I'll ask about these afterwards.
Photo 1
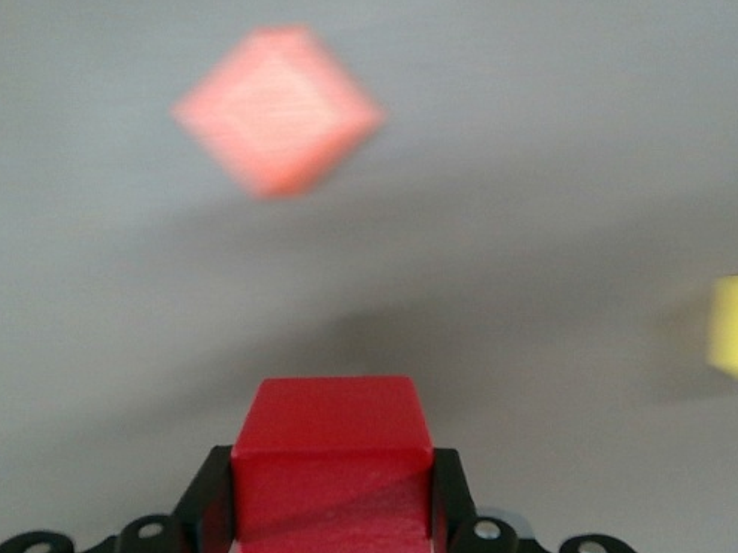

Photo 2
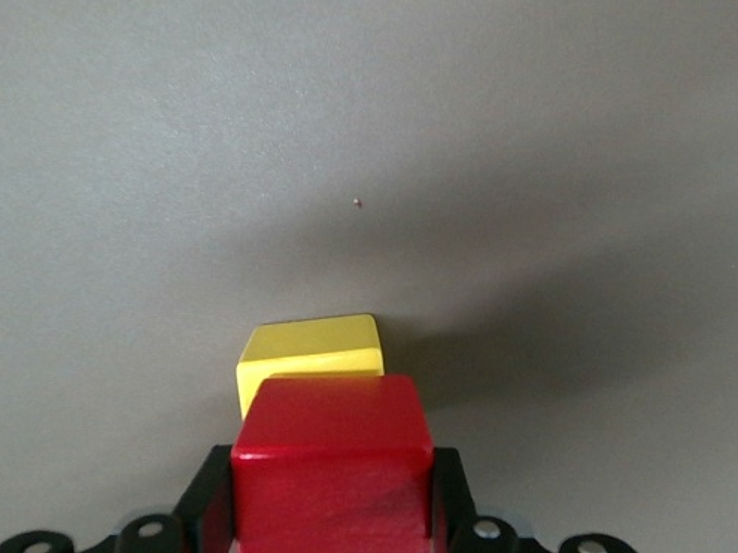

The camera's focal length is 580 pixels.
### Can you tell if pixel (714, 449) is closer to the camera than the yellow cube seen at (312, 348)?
No

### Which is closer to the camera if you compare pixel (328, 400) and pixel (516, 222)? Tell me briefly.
Pixel (328, 400) is the nearer one.

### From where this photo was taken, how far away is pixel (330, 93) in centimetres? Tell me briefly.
Pixel (330, 93) sits about 22.9cm away.

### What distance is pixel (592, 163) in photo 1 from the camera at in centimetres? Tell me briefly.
About 28.9cm from the camera.

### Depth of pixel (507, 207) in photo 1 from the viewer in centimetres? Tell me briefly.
Its depth is about 29.0cm.

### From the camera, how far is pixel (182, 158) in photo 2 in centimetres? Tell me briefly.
I'd estimate 23.0cm.

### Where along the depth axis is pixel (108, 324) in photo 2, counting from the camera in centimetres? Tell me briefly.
Looks like 24.0cm.

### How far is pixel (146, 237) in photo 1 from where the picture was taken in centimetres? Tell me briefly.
Estimated at 27.6cm.

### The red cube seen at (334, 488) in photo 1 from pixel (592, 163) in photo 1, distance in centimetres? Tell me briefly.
Estimated: 21.8cm.

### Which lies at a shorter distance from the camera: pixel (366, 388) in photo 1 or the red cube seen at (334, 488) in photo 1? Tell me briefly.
That's the red cube seen at (334, 488) in photo 1.

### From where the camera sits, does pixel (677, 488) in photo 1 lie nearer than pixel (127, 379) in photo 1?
No

